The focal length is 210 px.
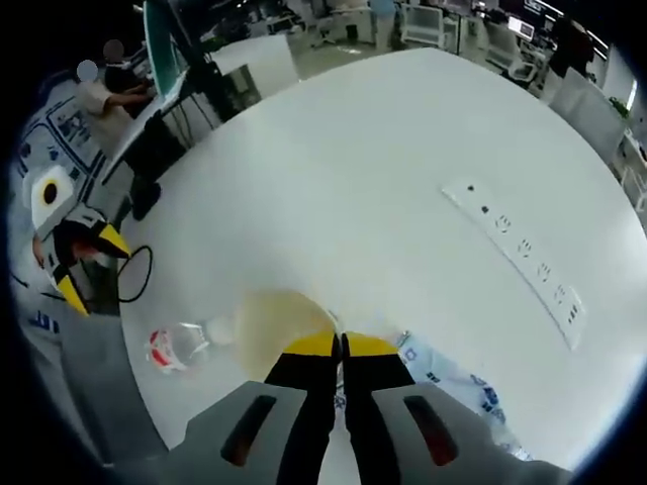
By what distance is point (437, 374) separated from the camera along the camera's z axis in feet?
0.470

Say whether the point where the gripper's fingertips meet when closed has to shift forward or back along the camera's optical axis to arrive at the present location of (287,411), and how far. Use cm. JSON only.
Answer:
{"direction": "back", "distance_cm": 8.2}

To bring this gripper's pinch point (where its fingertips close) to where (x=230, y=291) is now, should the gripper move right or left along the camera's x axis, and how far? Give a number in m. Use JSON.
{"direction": "left", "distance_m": 0.133}

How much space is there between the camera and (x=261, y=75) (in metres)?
1.336

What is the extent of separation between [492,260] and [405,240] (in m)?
0.104

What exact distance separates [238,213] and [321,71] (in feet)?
9.424

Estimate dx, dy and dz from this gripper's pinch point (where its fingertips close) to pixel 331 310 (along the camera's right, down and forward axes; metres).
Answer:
(-0.016, 0.017, 0.069)

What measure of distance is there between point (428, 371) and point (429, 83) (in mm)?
531

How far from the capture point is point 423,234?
0.704 ft

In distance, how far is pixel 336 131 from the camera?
1.027 ft

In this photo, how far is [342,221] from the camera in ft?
0.780

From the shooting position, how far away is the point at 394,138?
0.286 meters

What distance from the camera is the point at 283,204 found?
0.864 feet

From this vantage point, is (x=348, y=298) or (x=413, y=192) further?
(x=413, y=192)

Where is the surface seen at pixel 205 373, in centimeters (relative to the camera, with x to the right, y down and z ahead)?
(-15.5, 16.5, 17.9)

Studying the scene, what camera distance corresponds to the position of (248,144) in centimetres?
34.2

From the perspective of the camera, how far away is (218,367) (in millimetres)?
182

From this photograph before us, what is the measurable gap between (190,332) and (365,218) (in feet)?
0.759

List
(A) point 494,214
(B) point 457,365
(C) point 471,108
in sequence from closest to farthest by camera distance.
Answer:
(B) point 457,365, (A) point 494,214, (C) point 471,108

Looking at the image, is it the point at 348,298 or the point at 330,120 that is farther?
the point at 330,120

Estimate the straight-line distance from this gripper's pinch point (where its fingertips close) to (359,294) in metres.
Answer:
0.073

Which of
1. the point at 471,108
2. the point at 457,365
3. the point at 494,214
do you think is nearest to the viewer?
the point at 457,365

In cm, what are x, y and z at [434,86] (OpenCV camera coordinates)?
(22.0, -33.3, 35.5)

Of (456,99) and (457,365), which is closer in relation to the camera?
(457,365)

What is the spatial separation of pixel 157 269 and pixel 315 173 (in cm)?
30.3

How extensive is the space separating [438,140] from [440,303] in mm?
233

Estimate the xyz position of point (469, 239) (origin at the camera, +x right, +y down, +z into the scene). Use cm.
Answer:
(14.6, 0.5, 20.2)
